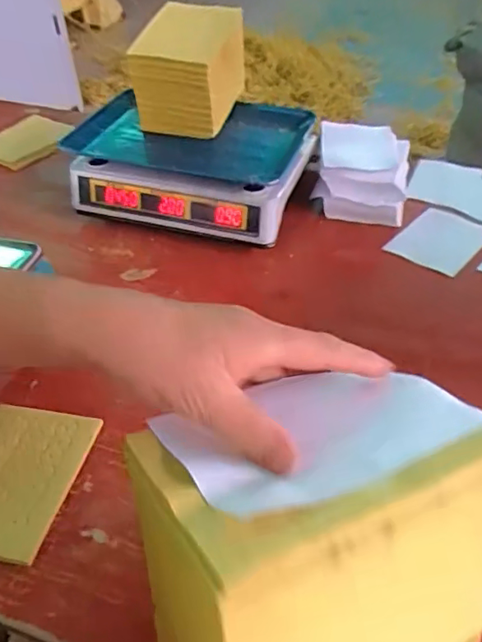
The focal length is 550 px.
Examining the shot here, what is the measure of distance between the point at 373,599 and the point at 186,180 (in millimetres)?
632

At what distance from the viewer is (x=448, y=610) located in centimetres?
26.0

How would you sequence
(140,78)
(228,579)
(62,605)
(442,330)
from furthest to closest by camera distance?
(140,78), (442,330), (62,605), (228,579)

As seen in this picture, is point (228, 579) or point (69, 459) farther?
point (69, 459)

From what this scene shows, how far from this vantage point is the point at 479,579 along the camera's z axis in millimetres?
267

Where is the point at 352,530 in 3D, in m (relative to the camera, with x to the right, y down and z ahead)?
(0.045, 0.084, 0.211)

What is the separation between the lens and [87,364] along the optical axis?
10.83 inches

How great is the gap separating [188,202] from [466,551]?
62.4cm

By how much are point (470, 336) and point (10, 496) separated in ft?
1.728

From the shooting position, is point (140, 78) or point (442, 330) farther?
point (140, 78)

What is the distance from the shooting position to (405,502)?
0.222 m

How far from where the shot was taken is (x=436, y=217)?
2.812 feet

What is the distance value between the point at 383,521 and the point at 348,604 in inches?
1.60

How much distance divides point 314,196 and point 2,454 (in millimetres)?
578

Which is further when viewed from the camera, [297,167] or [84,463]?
[297,167]

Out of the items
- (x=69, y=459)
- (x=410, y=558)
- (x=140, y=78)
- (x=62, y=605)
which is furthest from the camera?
(x=140, y=78)

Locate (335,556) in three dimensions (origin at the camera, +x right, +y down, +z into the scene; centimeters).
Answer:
(3.7, 9.4, 20.8)

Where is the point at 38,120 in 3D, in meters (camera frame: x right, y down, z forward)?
(-0.385, -0.377, 1.090)

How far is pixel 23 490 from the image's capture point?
0.501 m

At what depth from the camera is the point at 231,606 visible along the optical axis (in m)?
0.195

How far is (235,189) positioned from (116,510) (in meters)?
0.450

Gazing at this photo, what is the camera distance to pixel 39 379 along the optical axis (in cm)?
61.0

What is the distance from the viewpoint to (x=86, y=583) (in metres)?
0.440
